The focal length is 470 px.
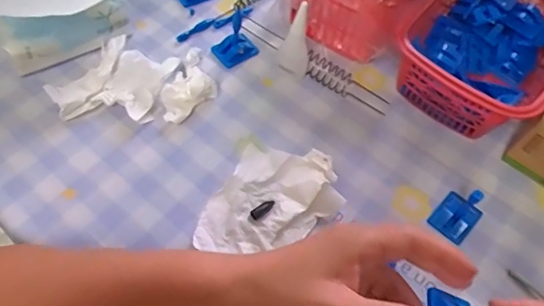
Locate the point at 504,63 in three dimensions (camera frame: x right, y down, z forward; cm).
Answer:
(25.3, -9.8, 54.5)

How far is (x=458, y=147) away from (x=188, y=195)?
27.3cm

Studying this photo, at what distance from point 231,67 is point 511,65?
0.307 metres

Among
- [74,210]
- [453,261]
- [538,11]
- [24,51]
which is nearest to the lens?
[453,261]

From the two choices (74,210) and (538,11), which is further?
(538,11)

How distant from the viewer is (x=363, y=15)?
0.477 m

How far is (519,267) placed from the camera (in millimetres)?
432

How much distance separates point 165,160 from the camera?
446 mm

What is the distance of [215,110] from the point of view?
484mm

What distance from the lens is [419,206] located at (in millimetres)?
455

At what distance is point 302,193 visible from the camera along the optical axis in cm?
43.3

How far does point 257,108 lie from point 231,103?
1.05 inches

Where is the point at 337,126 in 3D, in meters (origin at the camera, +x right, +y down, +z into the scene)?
(0.066, -0.027, 0.491)

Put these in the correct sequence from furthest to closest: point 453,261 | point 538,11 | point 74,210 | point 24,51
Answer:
point 538,11, point 24,51, point 74,210, point 453,261

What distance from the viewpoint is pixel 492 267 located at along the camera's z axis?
0.430m

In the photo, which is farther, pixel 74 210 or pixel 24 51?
pixel 24 51

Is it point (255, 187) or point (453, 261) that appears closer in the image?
point (453, 261)

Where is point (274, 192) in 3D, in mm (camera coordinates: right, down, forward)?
(1, 36, 436)

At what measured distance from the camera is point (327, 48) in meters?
0.535

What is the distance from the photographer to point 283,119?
0.488 m

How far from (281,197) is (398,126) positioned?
0.500 ft

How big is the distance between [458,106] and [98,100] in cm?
35.1

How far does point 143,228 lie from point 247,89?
0.183m
